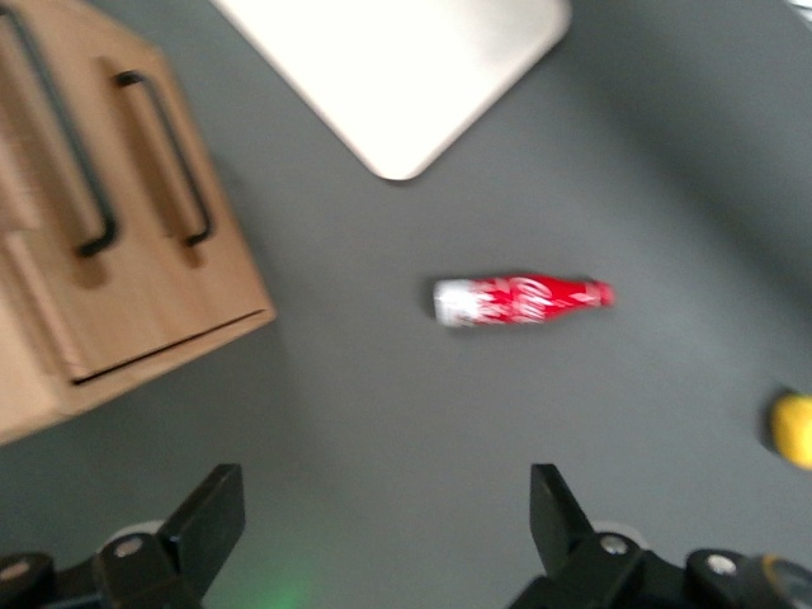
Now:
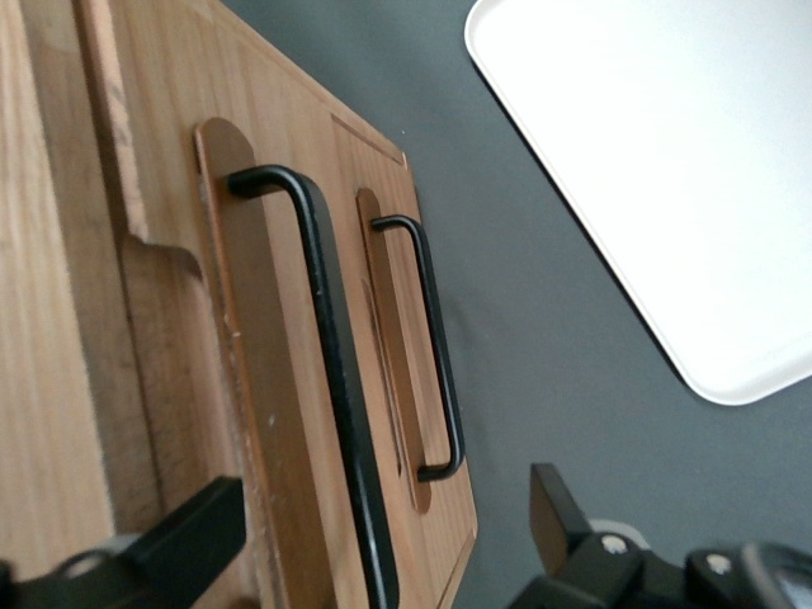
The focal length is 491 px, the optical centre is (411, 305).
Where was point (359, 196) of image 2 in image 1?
[95, 59]
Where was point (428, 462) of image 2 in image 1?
[191, 234]
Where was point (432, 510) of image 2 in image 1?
[204, 269]
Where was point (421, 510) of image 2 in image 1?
[193, 266]
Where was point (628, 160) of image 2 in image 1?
[310, 27]
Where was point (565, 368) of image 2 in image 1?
[303, 184]
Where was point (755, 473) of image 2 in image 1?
[431, 224]
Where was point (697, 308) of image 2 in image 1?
[374, 123]
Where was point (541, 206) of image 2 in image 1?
[261, 71]
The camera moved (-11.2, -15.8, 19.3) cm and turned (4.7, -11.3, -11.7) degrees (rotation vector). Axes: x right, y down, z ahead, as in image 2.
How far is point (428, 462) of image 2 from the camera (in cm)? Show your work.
Same point in image 1: (191, 234)
Lens distortion: small
Without the rotation = (191, 234) rotated by (-4.7, 11.3, 11.7) degrees = (314, 247)
Shift in y = 247 - 462 = -215 px
Pixels from centre = 247 - 305 = -58 px
Depth = (focal length * move down - pixels from centre * move ahead) / shift = (491 * (-15.8) - (-58) * 19.3) / (-215) = (-7757.8 - (-1119.4)) / (-215) = -6638.4 / (-215) = 30.9 cm
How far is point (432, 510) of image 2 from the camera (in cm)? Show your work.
Same point in image 1: (204, 269)
Lens distortion: small
Without the rotation = (204, 269) rotated by (-4.7, 11.3, 11.7) degrees = (317, 281)
Shift in y = 281 - 510 = -229 px
Pixels from centre = 281 - 305 = -24 px
Depth = (focal length * move down - pixels from centre * move ahead) / shift = (491 * (-15.8) - (-24) * 19.3) / (-229) = (-7757.8 - (-463.2)) / (-229) = -7294.6 / (-229) = 31.9 cm
